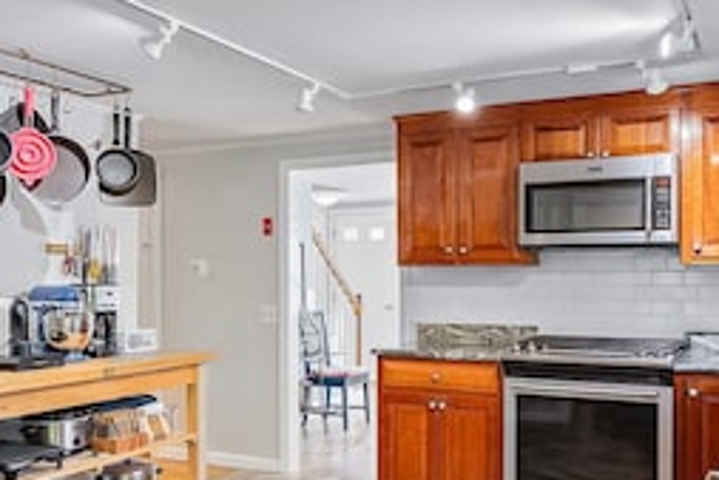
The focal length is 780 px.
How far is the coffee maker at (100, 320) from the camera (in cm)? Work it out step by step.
Edge pixels: (102, 284), (103, 356)
True size ≈ 35.6 cm
Size in the image = √((103 - 102)² + (356 - 284)²) = 72 px
Depth = focal length × true size / size in the image = 780 × 35.6 / 72 = 385.7 cm
